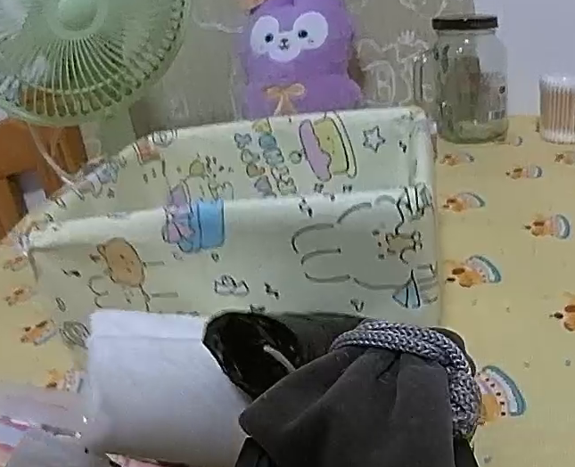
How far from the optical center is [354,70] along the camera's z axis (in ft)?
2.223

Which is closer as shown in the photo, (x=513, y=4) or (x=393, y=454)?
(x=393, y=454)

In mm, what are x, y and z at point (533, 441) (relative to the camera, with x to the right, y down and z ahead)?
(101, 85, 199)

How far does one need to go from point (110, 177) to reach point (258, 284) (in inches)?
5.83

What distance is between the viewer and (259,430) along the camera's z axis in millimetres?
112

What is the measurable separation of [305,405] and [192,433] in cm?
3.6

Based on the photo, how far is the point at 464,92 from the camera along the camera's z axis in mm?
557

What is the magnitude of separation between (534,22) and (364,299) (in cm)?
55.6

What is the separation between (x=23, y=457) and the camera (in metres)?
0.127

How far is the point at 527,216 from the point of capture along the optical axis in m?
0.389

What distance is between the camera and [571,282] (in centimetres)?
30.0

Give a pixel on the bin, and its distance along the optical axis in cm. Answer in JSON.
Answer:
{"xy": [252, 239], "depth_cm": 22.3}

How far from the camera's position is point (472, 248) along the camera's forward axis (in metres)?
0.358

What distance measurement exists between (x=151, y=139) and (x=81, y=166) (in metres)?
0.455

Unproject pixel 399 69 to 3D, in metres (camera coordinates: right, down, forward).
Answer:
(0.137, -0.211, 0.668)

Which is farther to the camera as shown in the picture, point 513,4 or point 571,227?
point 513,4

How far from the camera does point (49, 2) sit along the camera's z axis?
1.350ft

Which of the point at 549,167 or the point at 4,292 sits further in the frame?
the point at 549,167

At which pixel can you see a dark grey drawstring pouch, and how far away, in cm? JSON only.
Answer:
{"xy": [359, 428], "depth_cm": 10.7}
